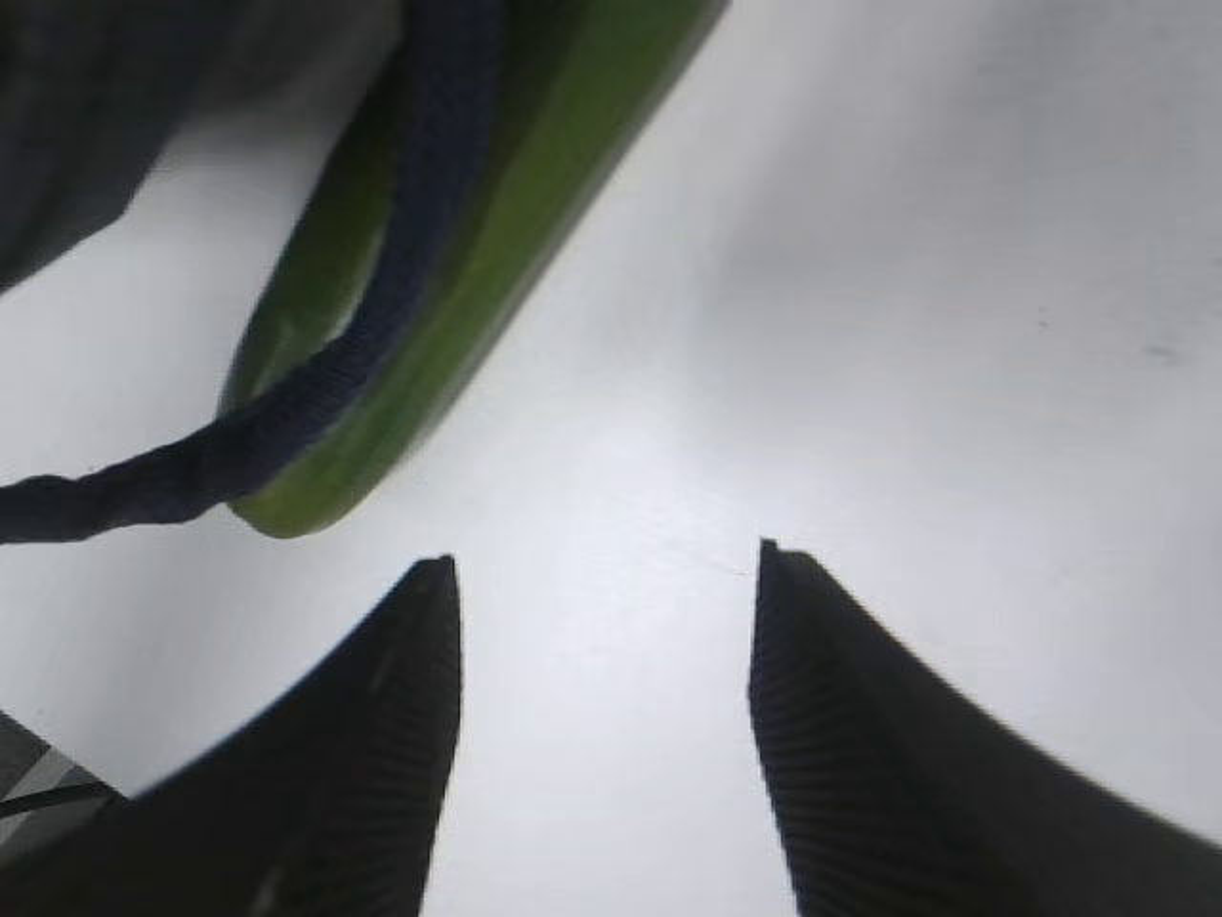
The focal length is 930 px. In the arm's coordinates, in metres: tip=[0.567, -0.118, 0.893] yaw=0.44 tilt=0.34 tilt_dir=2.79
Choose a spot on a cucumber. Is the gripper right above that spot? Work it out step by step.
Cucumber: at (516, 211)
Spot straight below the gripper: (701, 454)
Offset right in the image ≈ -0.032 m
Offset up in the image ≈ 0.054 m
Image right, in the arm's axes = (cos(yaw), sin(yaw)) = (cos(0.44), sin(0.44)) = (0.905, 0.426)
Image up, in the arm's axes = (-sin(yaw), cos(yaw)) = (-0.426, 0.905)
Move = offset right × image right + offset up × image up = -0.032 × (0.905, 0.426) + 0.054 × (-0.426, 0.905) = (-0.052, 0.035) m
Goal = tip + move = (0.567, -0.118) + (-0.052, 0.035) = (0.515, -0.083) m
Distance to move = √((-0.052)² + 0.035²) = 0.063 m
Lined up (within 0.02 m)? 0.063 ≥ 0.02, so no
